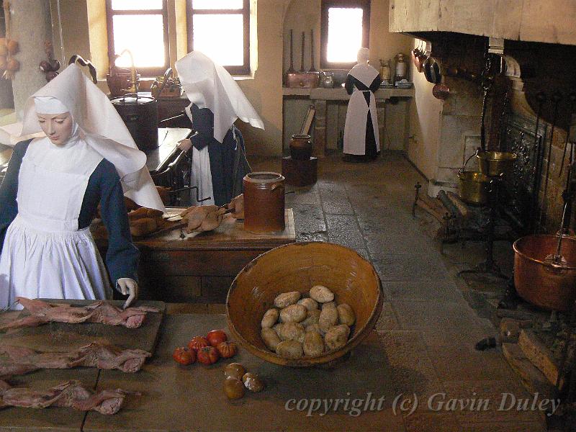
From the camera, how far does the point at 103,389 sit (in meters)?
1.93

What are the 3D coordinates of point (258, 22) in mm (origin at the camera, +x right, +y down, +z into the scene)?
(-468, -3031, 9508)

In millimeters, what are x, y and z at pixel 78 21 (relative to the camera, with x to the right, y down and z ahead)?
(-3285, -3049, 9492)

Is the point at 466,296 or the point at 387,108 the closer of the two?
the point at 466,296

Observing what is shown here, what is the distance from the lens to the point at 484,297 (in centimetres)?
477

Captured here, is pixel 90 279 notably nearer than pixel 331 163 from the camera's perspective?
Yes

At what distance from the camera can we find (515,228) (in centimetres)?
597

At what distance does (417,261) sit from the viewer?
5.64 meters

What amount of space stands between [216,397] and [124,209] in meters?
1.22

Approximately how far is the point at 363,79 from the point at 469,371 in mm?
6440

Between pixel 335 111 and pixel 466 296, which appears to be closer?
pixel 466 296

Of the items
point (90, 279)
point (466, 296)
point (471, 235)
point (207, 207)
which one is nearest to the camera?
point (90, 279)

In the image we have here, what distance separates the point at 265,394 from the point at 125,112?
3.81 m

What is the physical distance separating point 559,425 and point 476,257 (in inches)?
107

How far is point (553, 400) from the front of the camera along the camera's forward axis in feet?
10.8

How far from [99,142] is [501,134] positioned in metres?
5.04

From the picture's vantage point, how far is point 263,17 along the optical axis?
9.48m

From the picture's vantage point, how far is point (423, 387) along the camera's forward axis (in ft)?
11.9

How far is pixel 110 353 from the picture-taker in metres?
2.04

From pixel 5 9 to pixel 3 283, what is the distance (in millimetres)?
3839

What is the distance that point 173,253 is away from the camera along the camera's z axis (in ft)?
10.7

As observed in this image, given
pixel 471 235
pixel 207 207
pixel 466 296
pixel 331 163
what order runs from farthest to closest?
pixel 331 163 > pixel 471 235 > pixel 466 296 > pixel 207 207

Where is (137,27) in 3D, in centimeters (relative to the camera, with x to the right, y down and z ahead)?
(-252, -314, 1012)
